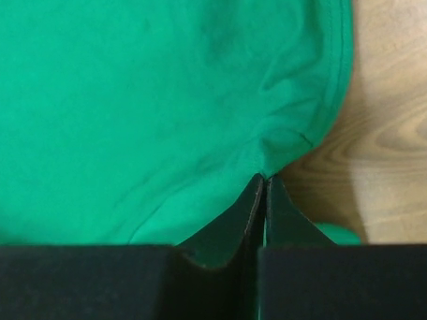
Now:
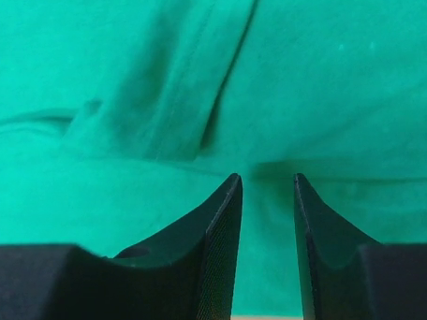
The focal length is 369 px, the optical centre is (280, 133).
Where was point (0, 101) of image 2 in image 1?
out of view
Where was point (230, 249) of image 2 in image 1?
on the gripper
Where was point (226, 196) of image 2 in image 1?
on the gripper
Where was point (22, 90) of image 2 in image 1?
out of view
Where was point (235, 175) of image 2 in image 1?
on the gripper
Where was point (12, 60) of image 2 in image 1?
out of view
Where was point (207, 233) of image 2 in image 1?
on the gripper
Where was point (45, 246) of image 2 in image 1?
on the gripper
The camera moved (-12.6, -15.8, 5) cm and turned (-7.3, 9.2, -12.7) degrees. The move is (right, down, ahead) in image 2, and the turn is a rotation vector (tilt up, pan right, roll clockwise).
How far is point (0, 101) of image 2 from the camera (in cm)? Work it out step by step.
In image 1: out of view, so can't triangulate
Depth by eye ~ 19.2 cm
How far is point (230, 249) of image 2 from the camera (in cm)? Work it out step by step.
In image 1: it moves with the camera, so can't triangulate
Depth by eye ~ 11.6 cm
